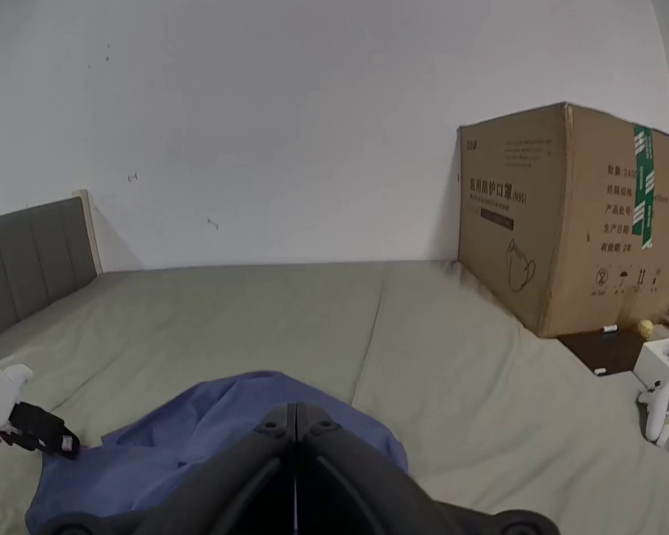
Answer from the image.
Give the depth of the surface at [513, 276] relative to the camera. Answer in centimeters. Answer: 76.4
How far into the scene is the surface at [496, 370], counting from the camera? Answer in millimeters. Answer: 527
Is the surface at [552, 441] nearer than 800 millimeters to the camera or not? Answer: yes
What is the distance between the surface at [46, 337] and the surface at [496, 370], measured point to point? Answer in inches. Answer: 41.8
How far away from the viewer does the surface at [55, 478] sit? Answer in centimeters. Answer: 24.7
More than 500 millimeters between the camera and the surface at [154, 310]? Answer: yes
